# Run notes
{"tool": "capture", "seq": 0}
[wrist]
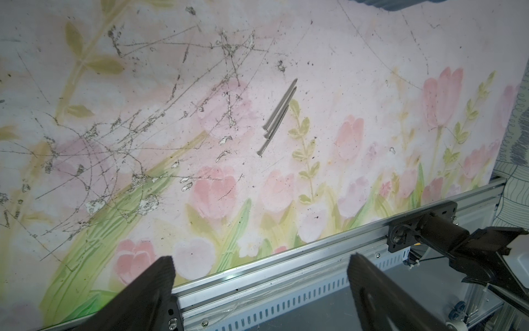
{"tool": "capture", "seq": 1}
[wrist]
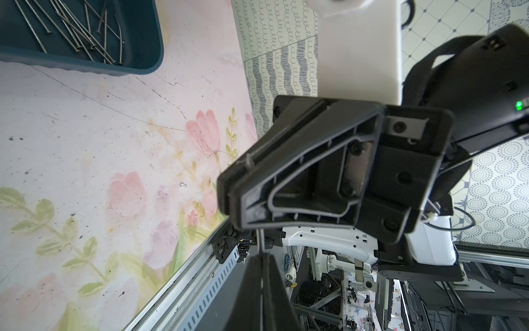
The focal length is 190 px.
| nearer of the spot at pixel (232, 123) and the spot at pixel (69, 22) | the spot at pixel (69, 22) |
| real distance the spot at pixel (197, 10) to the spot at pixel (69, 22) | 285 mm |
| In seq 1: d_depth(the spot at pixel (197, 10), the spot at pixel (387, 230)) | 338 mm |
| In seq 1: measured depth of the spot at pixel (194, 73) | 420 mm |
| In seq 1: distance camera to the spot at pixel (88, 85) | 248 mm |
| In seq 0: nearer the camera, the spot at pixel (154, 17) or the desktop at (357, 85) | the spot at pixel (154, 17) |
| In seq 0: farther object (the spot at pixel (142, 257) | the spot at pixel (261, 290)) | the spot at pixel (261, 290) |
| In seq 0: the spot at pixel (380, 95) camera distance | 294 mm |
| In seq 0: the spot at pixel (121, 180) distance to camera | 210 mm |
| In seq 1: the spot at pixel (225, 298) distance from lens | 470 mm |
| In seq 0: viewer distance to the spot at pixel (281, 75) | 235 mm |
